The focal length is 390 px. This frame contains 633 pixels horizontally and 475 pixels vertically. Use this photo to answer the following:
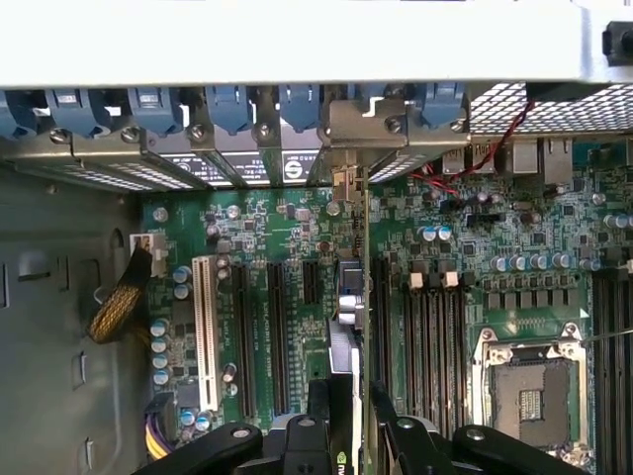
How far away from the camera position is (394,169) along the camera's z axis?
17.1cm

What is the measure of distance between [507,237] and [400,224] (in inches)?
2.72

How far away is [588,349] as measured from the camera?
0.247 metres

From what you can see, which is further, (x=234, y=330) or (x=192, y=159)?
(x=234, y=330)

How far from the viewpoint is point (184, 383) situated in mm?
225

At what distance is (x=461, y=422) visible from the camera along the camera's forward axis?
0.786 feet

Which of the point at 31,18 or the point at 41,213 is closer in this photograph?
the point at 31,18

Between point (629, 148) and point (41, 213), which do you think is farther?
point (629, 148)

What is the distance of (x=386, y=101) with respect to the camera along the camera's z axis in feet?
0.394

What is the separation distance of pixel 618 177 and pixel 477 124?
13.7 centimetres

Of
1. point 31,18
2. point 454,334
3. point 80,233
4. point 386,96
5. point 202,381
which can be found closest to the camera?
point 31,18

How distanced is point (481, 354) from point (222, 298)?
0.161m

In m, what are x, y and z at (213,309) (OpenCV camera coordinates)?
(-0.058, 0.038, 0.220)

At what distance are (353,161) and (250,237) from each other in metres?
0.102

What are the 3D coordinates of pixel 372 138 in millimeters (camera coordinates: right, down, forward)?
(18, -33, 122)

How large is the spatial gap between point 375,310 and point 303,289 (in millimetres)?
45

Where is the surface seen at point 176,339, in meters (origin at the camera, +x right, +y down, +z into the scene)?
(-0.081, 0.057, 0.225)

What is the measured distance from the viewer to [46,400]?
142 millimetres

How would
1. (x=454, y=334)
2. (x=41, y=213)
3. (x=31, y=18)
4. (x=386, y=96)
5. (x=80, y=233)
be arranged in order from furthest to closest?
(x=454, y=334), (x=80, y=233), (x=41, y=213), (x=386, y=96), (x=31, y=18)

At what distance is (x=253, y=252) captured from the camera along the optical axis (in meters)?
0.229

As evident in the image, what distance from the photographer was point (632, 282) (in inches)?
9.32

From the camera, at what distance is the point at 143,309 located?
22.4cm

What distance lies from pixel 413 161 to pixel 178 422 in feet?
0.635
